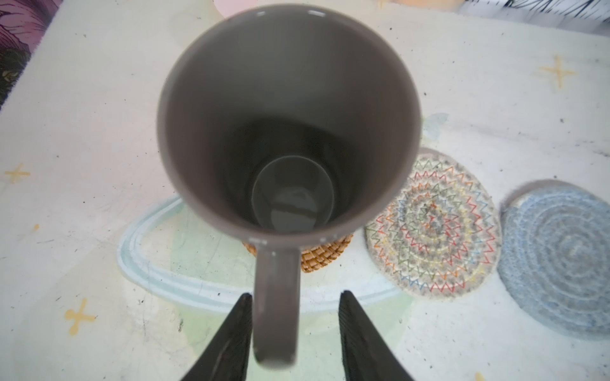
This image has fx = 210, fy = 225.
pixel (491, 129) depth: 19.4 centimeters
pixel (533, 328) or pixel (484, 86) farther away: pixel (484, 86)
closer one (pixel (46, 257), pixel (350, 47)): pixel (350, 47)
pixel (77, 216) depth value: 18.2 centimeters
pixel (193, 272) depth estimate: 17.0 centimeters
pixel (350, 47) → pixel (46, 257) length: 26.4 centimeters
